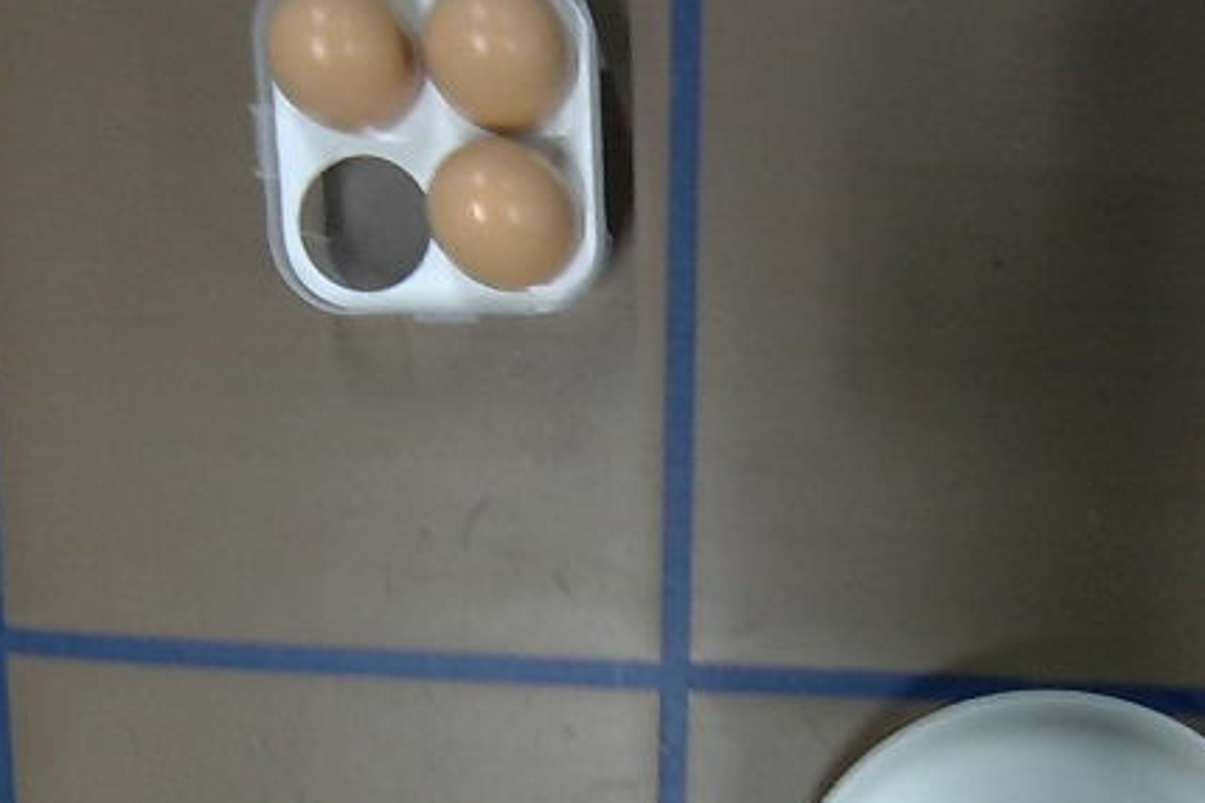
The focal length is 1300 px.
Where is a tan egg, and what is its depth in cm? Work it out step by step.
Location: (501, 206)
Endpoints: (448, 158), (561, 271)
Apparent size = sqrt((561 - 448)^2 + (271 - 158)^2) = 160 px
Physical size ≈ 4.5 cm
Distance = focal length * physical size / apparent size = 1300 * 4.5 / 160 = 36.6 cm
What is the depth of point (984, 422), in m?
0.431
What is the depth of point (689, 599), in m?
0.444
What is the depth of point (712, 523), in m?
0.439
